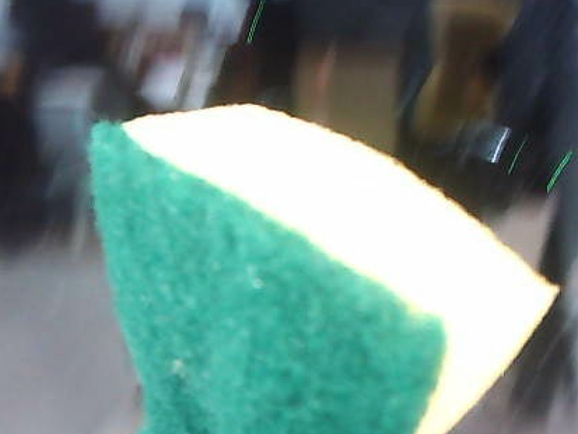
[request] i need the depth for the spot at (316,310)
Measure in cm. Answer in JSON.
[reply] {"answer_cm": 8.8}
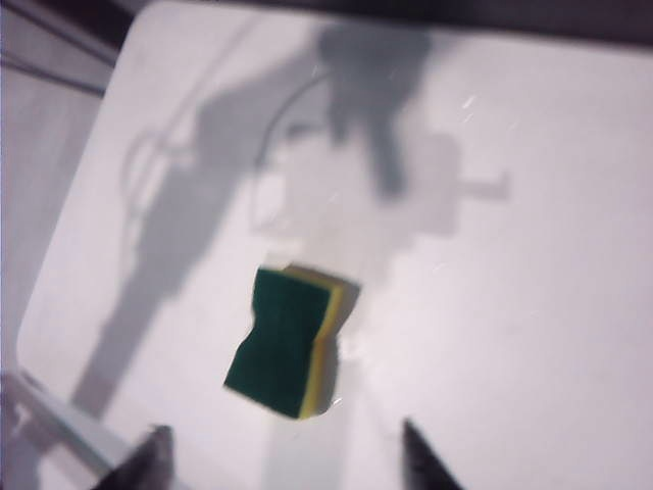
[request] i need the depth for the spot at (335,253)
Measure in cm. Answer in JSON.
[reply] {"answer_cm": 38.3}
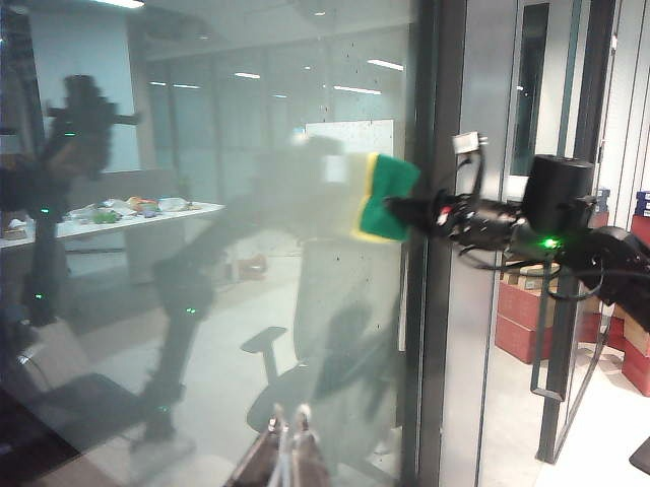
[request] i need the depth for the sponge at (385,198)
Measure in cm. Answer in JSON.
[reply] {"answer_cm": 58.8}
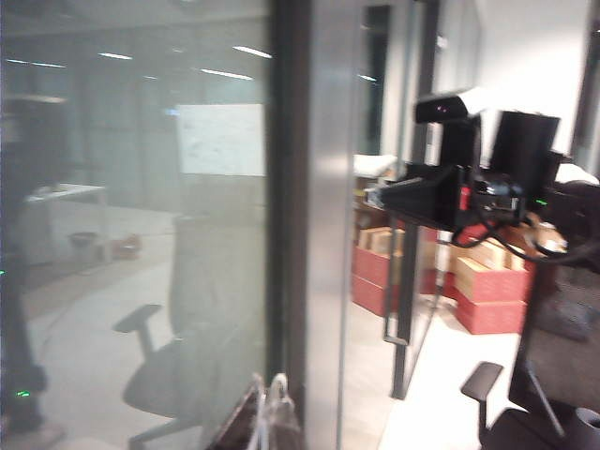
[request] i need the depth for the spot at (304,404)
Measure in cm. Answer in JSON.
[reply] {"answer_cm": 85.8}
